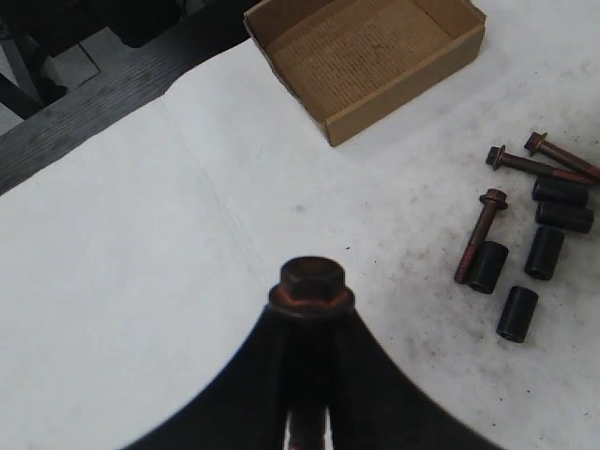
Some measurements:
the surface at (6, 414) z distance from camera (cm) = 37
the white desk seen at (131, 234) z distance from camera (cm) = 41
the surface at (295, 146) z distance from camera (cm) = 41
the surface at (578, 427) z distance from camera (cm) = 29
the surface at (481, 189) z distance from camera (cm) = 36
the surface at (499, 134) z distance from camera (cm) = 38
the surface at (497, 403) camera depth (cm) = 30
